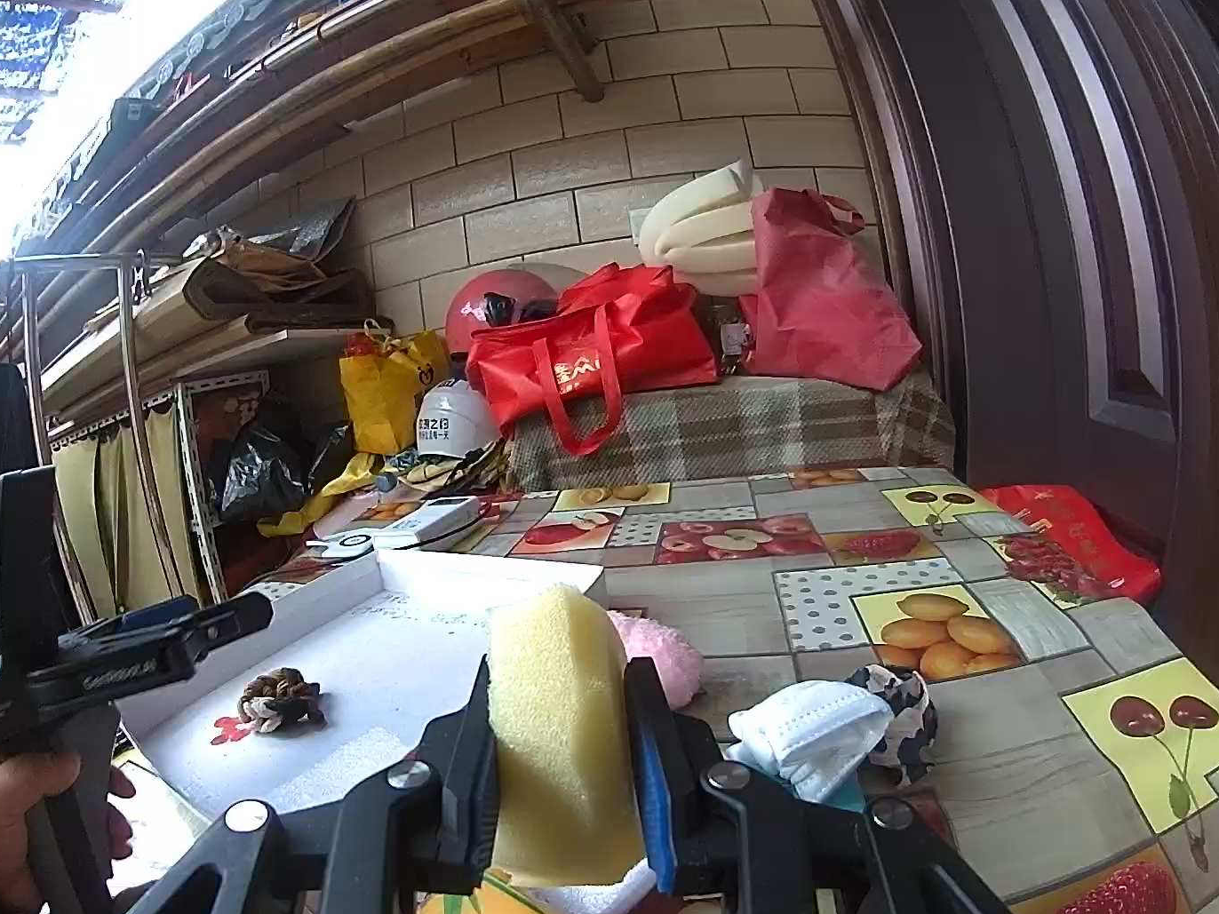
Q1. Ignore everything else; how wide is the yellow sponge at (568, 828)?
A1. The yellow sponge at (568, 828) is roughly 2.3 centimeters across.

